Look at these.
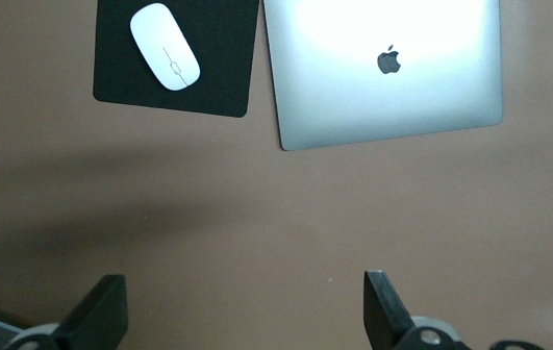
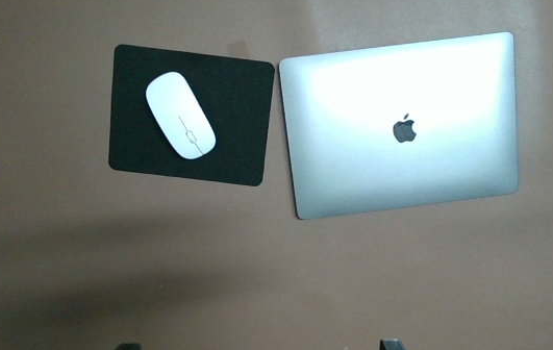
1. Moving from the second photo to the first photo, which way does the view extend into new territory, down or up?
down
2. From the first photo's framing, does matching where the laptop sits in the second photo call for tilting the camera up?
yes
